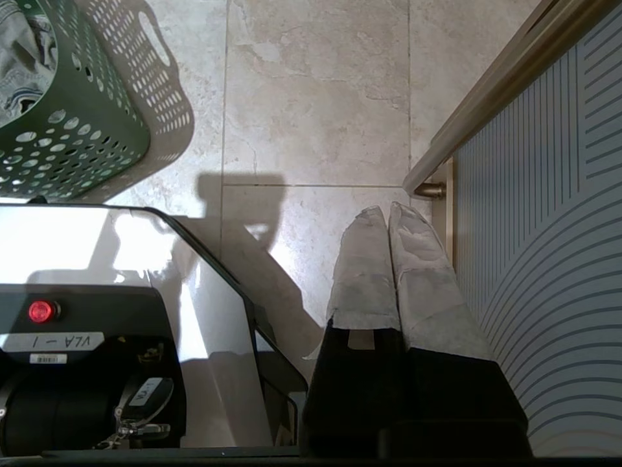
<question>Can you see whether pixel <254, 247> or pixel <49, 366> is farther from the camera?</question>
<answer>Pixel <254, 247>.</answer>
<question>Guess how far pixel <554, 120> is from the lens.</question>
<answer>Roughly 0.325 m.</answer>
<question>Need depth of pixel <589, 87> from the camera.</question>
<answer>Roughly 0.279 m.</answer>
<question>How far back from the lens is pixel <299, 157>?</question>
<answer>Roughly 0.737 m.</answer>
